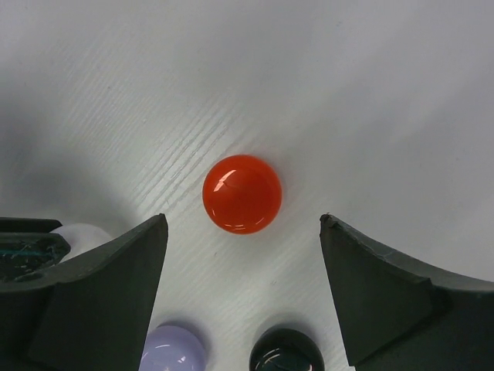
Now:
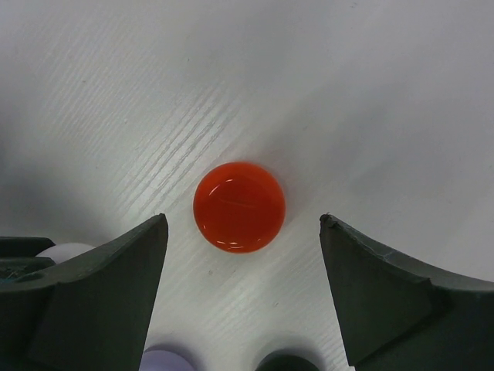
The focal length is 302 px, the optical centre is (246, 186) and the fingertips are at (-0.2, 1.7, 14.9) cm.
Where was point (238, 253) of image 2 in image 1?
[242, 234]
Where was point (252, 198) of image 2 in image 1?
[253, 186]
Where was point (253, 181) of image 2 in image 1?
[254, 171]
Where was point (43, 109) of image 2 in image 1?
[73, 111]
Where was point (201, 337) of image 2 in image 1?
[207, 313]
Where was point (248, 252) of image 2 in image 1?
[251, 233]
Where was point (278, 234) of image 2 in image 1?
[276, 217]
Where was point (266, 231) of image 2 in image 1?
[266, 215]
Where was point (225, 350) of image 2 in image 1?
[229, 325]
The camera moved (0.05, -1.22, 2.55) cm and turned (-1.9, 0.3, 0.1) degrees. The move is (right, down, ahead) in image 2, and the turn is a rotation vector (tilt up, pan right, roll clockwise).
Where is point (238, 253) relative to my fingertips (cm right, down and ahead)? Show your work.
Match in image 1: (242, 234)
Lens distortion: small
Corrected for the turn = (242, 234) rotated by (1.9, -0.3, -0.1) degrees = (241, 224)
Disparity in y = 224 - 253 = -29 px
Pixels from centre = 224 - 186 = 38 px
Depth = (focal length * move down - pixels from centre * move ahead) / disparity = (302 * (-1.22) - 38 * 2.55) / (-29) = (-368.44 - 96.9) / (-29) = -465.34 / (-29) = 16.0 cm
Right of the camera = (x - centre x) * depth / focal length = (238 - 246) * 16.0 / 302 = -0.4 cm
Down from the camera = (y - centre y) * depth / focal length = (253 - 186) * 16.0 / 302 = 3.5 cm
From the fingertips = (right, down, depth) - fingertips = (-0.4, 3.5, 16.0) - (-0.2, 1.7, 14.9) = (-0.2, 1.8, 1.1) cm
Between the fingers? no
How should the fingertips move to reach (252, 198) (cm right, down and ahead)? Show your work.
Match in image 1: (253, 186)
Lens distortion: small
Corrected for the turn = (253, 186) rotated by (1.9, -0.3, -0.1) degrees = (251, 176)
Disparity in y = 176 - 198 = -22 px
Pixels from centre = 176 - 186 = -10 px
Depth = (focal length * move down - pixels from centre * move ahead) / disparity = (302 * (-1.22) - (-10) * 2.55) / (-22) = (-368.44 - (-25.5)) / (-22) = -342.94 / (-22) = 15.6 cm
Right of the camera = (x - centre x) * depth / focal length = (252 - 246) * 15.6 / 302 = 0.3 cm
Down from the camera = (y - centre y) * depth / focal length = (198 - 186) * 15.6 / 302 = 0.6 cm
From the fingertips = (right, down, depth) - fingertips = (0.3, 0.6, 15.6) - (-0.2, 1.7, 14.9) = (0.5, -1.1, 0.7) cm
Between the fingers? maybe
